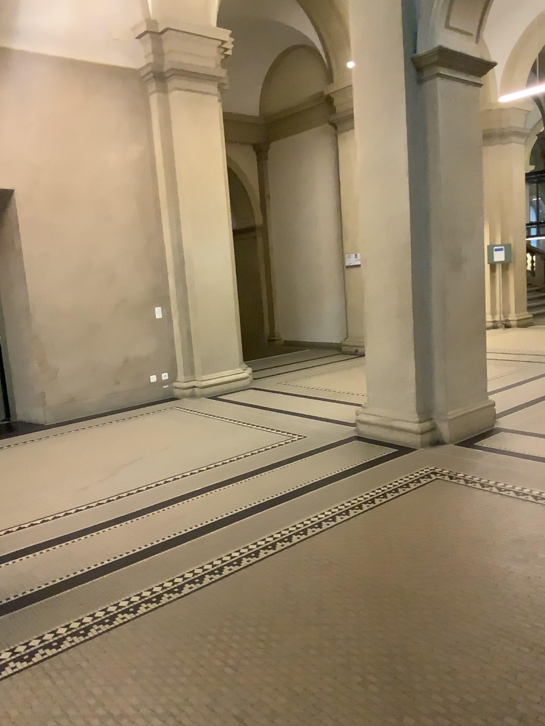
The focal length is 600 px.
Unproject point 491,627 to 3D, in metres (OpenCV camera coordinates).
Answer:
(0.93, 1.15, 2.55)

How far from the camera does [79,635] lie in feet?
8.90

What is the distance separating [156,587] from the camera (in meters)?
3.10

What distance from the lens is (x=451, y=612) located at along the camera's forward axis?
267cm

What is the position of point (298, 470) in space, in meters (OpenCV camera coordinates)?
(0.21, 0.92, 4.76)

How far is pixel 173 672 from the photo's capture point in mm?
2400

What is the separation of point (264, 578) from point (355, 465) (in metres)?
1.81

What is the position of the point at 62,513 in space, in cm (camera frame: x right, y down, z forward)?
(-145, 110, 419)

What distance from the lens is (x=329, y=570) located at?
314cm

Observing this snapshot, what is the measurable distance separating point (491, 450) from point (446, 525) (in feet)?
4.54

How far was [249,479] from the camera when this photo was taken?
4.66 metres

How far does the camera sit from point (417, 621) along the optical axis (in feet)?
8.60

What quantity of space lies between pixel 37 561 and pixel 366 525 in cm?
194

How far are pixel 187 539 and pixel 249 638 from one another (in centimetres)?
115

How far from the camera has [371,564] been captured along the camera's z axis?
3156 millimetres

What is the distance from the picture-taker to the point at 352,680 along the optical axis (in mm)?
2279
